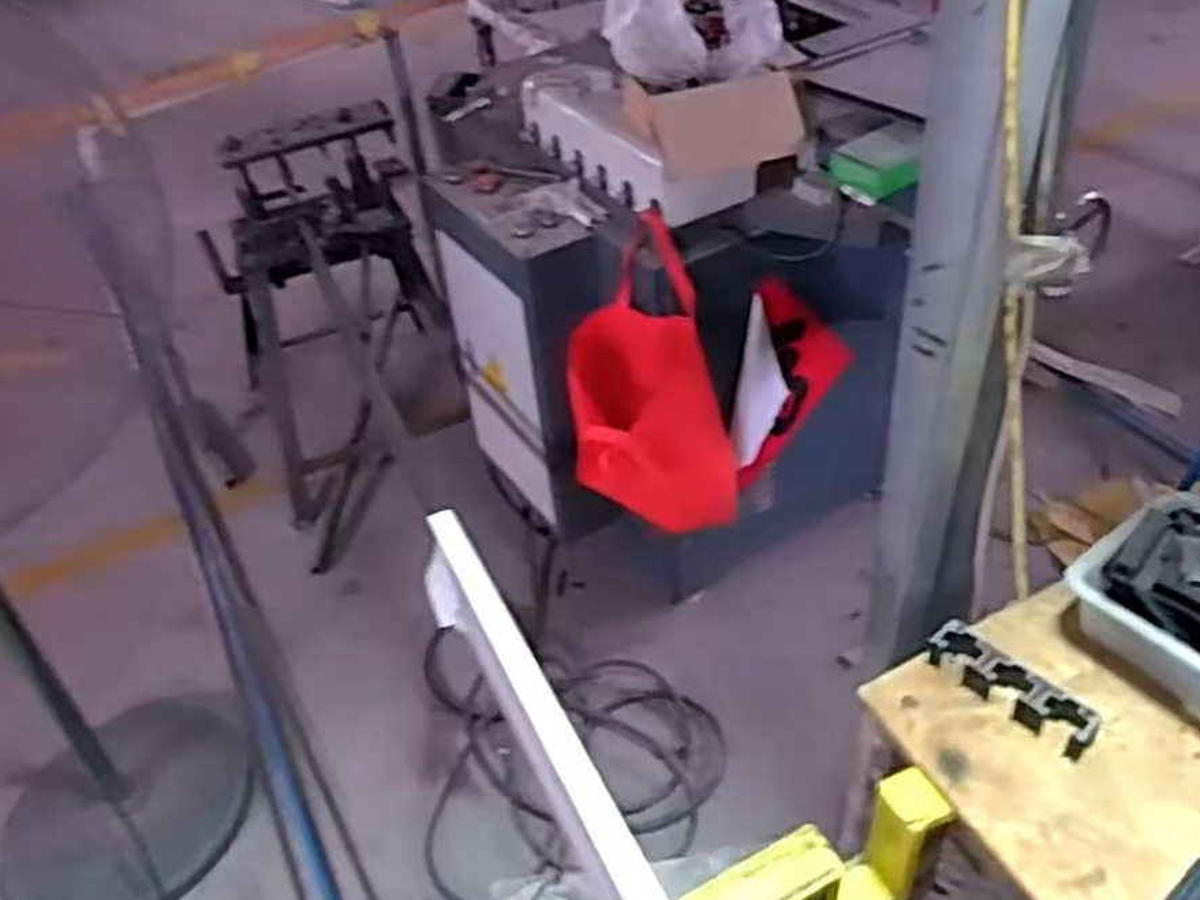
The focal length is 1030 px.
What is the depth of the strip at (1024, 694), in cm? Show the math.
Endpoints: (932, 634), (1094, 742)
Actual size ≈ 15.7 cm
Apparent size = √((1094 - 932)² + (742 - 634)²) = 195 px
Distance from the camera = focal length × actual size / apparent size = 1030 × 15.7 / 195 = 82.9 cm
